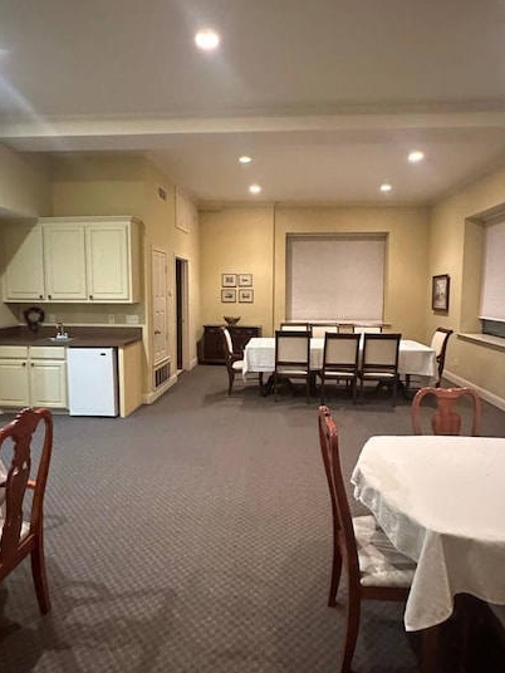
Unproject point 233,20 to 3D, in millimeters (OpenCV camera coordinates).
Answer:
(-120, -1950, 2603)

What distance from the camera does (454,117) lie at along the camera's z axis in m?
3.76

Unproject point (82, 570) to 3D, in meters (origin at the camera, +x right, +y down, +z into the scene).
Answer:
(-0.90, 1.23, 2.29)

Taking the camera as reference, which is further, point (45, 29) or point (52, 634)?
point (45, 29)

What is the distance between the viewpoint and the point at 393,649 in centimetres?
182

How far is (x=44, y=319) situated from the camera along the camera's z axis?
214 inches

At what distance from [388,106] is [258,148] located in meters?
1.63

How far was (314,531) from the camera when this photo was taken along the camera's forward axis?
2.65 metres

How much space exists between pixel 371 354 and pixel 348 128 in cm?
274

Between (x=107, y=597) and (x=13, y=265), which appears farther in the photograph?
(x=13, y=265)

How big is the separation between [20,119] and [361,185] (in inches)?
191

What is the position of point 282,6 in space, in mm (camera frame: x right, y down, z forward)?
(173, -1937, 2475)

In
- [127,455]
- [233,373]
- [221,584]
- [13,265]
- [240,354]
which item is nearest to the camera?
[221,584]

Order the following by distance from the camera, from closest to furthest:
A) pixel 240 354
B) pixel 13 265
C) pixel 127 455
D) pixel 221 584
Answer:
pixel 221 584 < pixel 127 455 < pixel 13 265 < pixel 240 354

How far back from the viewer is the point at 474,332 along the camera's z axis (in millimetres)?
6457

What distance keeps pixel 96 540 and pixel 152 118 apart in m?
3.50

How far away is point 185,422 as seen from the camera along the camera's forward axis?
479 centimetres

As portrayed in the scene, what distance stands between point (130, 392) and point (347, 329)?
11.8 ft

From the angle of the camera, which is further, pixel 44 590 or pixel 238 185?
pixel 238 185

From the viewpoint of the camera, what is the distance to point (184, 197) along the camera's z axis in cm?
709

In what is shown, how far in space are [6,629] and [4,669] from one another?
0.77 feet

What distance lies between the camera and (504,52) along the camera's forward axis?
291cm

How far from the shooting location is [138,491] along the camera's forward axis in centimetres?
315
